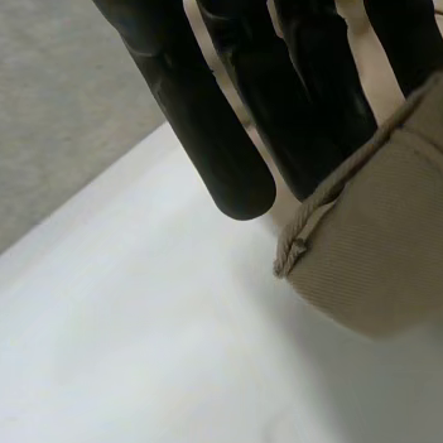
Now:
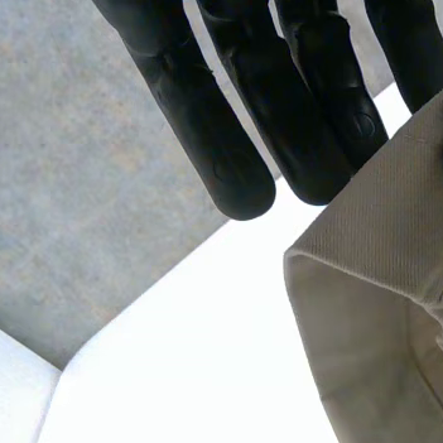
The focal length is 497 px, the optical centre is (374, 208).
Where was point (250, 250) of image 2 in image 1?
[30, 283]
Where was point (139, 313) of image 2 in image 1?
out of view
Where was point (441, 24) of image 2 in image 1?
hidden
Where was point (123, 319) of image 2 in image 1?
out of view
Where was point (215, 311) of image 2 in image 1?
out of view
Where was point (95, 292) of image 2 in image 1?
out of view
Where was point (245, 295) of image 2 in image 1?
[3, 349]
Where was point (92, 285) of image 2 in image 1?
out of view
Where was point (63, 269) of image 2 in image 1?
out of view
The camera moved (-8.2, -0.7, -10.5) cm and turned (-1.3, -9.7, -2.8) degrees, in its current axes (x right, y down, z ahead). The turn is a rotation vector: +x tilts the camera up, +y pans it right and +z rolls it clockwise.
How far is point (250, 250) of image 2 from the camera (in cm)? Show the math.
Same point in image 1: (30, 283)
Lens distortion: too large to triangulate
Depth by eye: about 58.2 cm
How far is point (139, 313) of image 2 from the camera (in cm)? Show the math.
Same point in image 1: out of view, so can't triangulate
Depth by eye: about 62.7 cm
